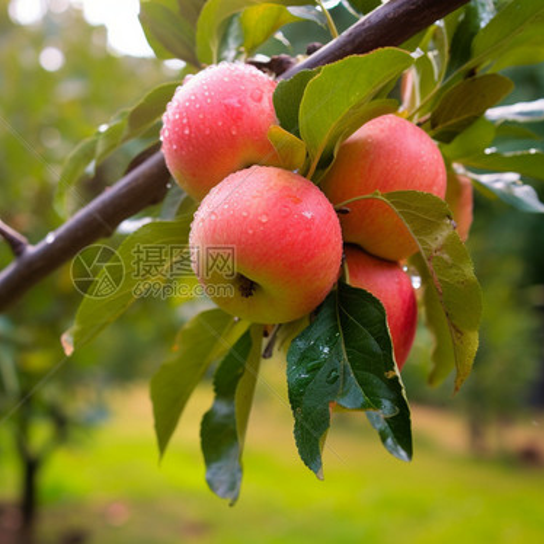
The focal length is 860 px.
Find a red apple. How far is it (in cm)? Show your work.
Position in the image: (266, 245)
Edges: (236, 172), (297, 317)
Size in the image = √((297 − 236)² + (317 − 172)²) = 157 px
Actual size ≈ 7.4 cm
Depth = focal length × actual size ÷ size in the image = 860 × 7.4 ÷ 157 = 40.5 cm
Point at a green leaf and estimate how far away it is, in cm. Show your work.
Position in the image: (442, 281)
Edges: (419, 192), (464, 380)
Size in the image = √((464 − 419)² + (380 − 192)²) = 193 px
Actual size ≈ 9.1 cm
Depth = focal length × actual size ÷ size in the image = 860 × 9.1 ÷ 193 = 40.5 cm
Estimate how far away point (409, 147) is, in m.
0.428
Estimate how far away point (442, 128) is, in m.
0.469
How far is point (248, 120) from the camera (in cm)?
42.7
